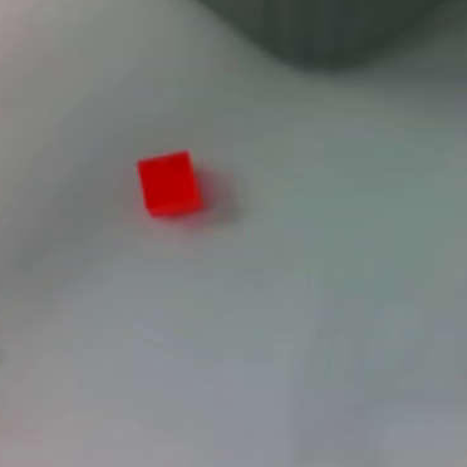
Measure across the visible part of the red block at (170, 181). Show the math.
Real size ≈ 1.9 cm
Endpoints: (165, 154), (177, 217)
Apparent size = √((177 - 165)² + (217 - 154)²) = 64 px
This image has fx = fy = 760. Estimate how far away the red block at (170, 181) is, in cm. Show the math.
Depth = focal length × real size / apparent size = 760 × 1.9 / 64 = 22.6 cm
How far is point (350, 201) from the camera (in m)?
0.23
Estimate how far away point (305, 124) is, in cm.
24.1
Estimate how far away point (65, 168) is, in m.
0.24
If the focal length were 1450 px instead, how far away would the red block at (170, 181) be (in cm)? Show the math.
Depth = focal length × real size / apparent size = 1450 × 1.9 / 64 = 43.0 cm
